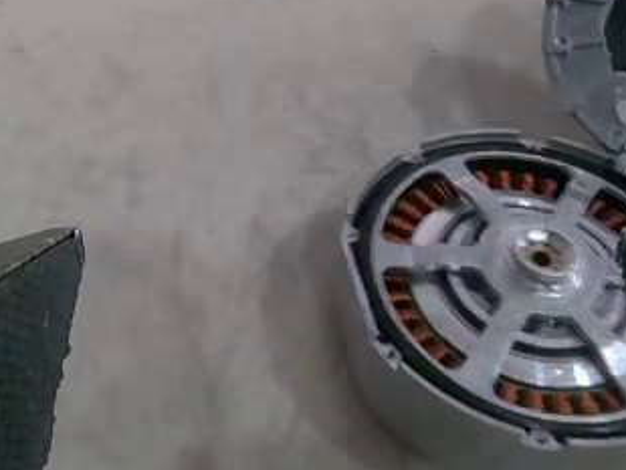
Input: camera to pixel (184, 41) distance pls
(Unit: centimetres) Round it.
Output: Estimated at 28 cm.
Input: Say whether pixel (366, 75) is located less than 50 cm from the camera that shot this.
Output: Yes.
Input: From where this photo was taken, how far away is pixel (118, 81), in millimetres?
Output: It's roughly 263 mm from the lens.
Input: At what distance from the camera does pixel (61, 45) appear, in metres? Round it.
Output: Pixel (61, 45) sits about 0.27 m away.
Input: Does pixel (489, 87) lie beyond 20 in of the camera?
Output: No.
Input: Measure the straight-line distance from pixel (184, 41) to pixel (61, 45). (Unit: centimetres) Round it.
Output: I'd say 4 cm.
